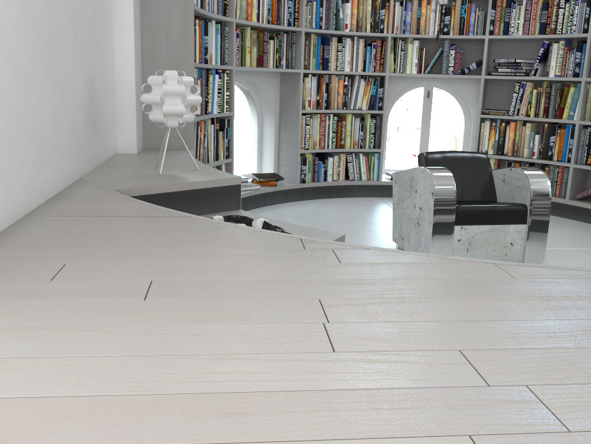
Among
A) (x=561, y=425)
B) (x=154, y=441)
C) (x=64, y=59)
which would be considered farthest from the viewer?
(x=64, y=59)

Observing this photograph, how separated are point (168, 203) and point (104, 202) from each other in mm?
459

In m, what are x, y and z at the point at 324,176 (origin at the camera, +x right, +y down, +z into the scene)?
(0.30, -0.47, 5.81)

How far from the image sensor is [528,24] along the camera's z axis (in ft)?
17.4

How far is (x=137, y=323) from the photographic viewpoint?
3.83ft

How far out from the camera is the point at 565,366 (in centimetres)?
106

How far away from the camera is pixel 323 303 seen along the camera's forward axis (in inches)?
51.6

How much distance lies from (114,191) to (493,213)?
2.39m

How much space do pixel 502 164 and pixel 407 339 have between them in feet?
17.2

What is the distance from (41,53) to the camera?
6.98ft

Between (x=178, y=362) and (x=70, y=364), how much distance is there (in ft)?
0.61

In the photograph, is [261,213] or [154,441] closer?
[154,441]

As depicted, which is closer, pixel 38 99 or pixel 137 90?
pixel 38 99

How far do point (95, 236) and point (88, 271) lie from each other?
1.12 ft

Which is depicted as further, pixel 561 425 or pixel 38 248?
pixel 38 248

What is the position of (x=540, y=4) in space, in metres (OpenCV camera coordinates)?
(2.27, -2.01, 5.21)

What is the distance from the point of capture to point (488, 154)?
570 cm

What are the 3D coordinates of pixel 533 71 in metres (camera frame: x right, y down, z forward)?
(2.24, -1.42, 5.35)

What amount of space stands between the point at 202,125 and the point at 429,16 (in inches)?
107

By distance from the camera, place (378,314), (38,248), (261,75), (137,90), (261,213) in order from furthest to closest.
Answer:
(261,75)
(261,213)
(137,90)
(38,248)
(378,314)

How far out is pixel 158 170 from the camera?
3.00 metres

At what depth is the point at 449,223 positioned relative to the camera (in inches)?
142

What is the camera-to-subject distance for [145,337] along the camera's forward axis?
111cm
